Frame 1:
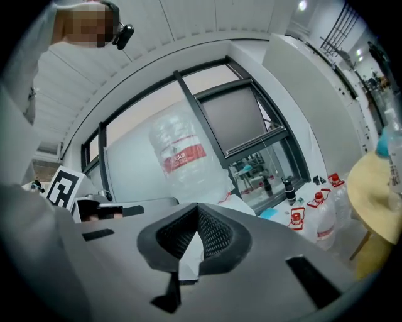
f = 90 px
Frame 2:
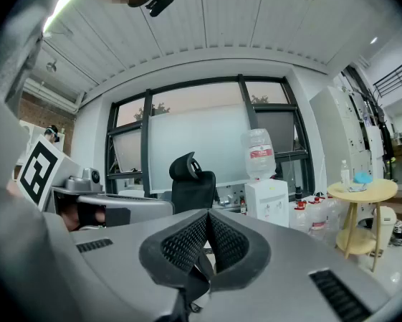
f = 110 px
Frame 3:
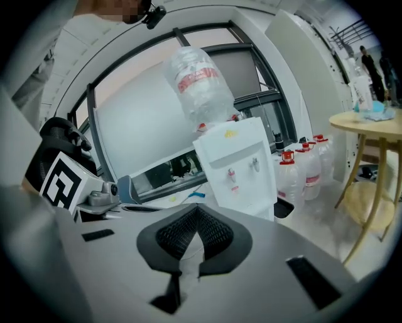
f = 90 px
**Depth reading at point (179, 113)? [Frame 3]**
988 mm

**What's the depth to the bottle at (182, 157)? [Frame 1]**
347 mm

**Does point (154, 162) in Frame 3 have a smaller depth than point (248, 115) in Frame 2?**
yes

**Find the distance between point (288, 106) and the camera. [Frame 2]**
1361 mm

